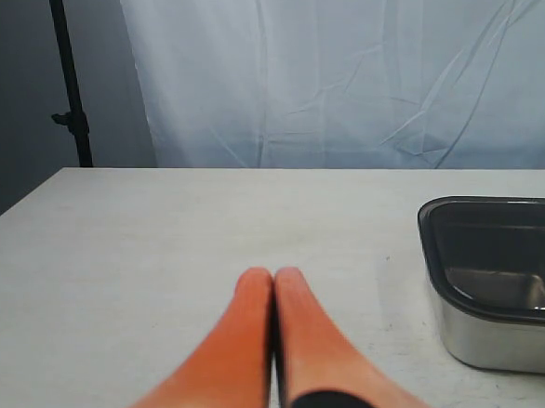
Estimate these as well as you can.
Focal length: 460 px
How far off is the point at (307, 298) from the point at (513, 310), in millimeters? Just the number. 279
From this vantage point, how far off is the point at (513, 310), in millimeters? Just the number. 324
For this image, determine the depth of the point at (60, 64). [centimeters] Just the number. 79.0
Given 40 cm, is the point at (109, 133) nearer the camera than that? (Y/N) N
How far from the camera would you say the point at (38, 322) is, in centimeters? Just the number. 43.7
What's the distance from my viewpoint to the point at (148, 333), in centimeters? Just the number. 41.8
